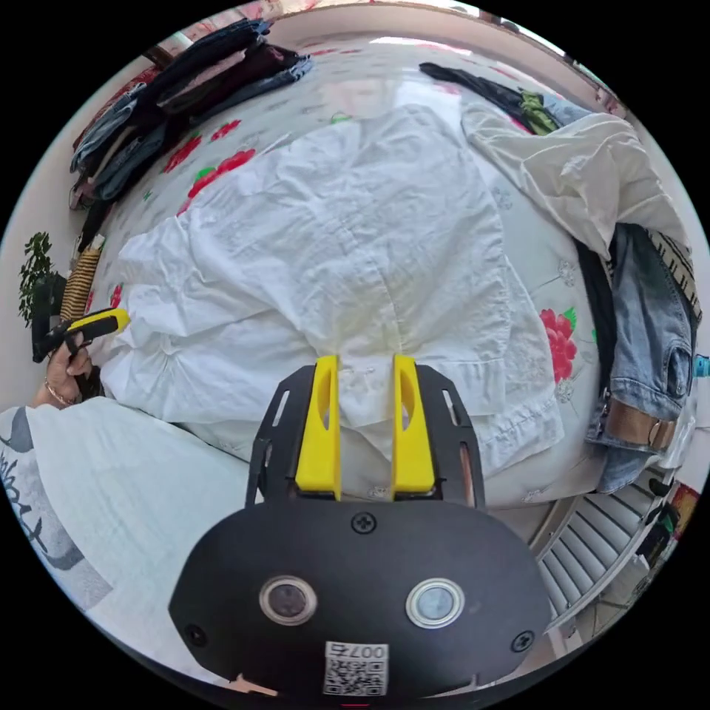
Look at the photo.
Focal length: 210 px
[request] What is the depth value of the point at (302,518), in inches? No need to be exact.
[reply] 2in
[request] Is distance camera to the point at (309,532) smaller than 3.5in? Answer yes or no.
[reply] yes
[request] Is the point at (319,521) out past 3in from the camera? Answer yes or no.
[reply] no
